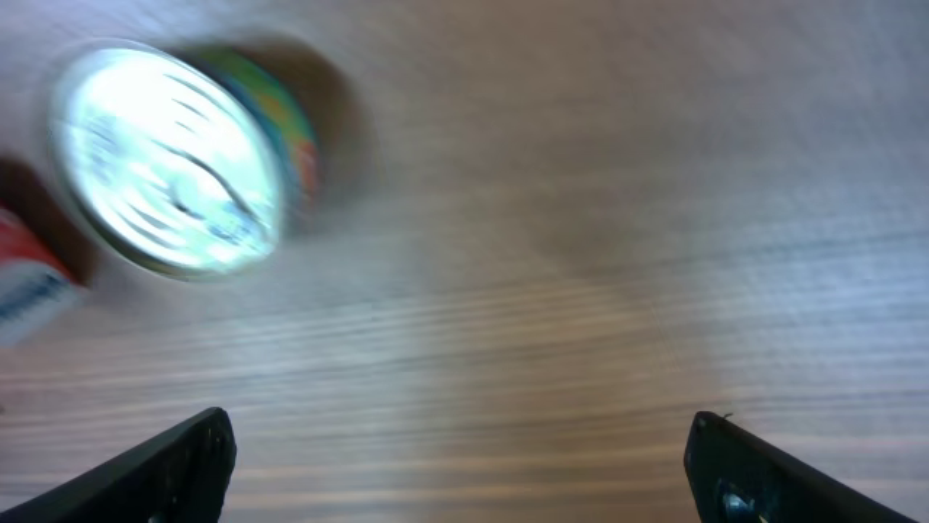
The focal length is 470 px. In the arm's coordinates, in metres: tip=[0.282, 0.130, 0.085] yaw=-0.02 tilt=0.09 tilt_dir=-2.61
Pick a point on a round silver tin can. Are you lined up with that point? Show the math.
Round silver tin can: at (169, 169)
Going straight down, the gripper lands at: (481, 235)
Offset right in the image ≈ -0.097 m
Offset up in the image ≈ 0.033 m
Image right, in the arm's axes = (cos(yaw), sin(yaw)) = (cos(-0.02), sin(-0.02)) = (1.000, -0.020)
Image up, in the arm's axes = (-sin(yaw), cos(yaw)) = (0.020, 1.000)
Move = offset right × image right + offset up × image up = -0.097 × (1.000, -0.020) + 0.033 × (0.020, 1.000) = (-0.096, 0.035) m
Goal = tip + move = (0.282, 0.130) + (-0.096, 0.035) = (0.186, 0.165) m
Distance to move = √((-0.096)² + 0.035²) = 0.102 m
Lined up (within 0.02 m)? 0.102 ≥ 0.02, so no
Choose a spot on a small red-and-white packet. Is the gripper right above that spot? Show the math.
Small red-and-white packet: at (39, 289)
Going straight down, the gripper lands at: (481, 235)
Offset right in the image ≈ -0.180 m
Offset up in the image ≈ -0.024 m
Image right, in the arm's axes = (cos(yaw), sin(yaw)) = (cos(-0.02), sin(-0.02)) = (1.000, -0.020)
Image up, in the arm's axes = (-sin(yaw), cos(yaw)) = (0.020, 1.000)
Move = offset right × image right + offset up × image up = -0.180 × (1.000, -0.020) + (-0.024) × (0.020, 1.000) = (-0.180, -0.020) m
Goal = tip + move = (0.282, 0.130) + (-0.180, -0.020) = (0.102, 0.110) m
Distance to move = √((-0.180)² + (-0.020)²) = 0.181 m
Lined up (within 0.02 m)? 0.181 ≥ 0.02, so no
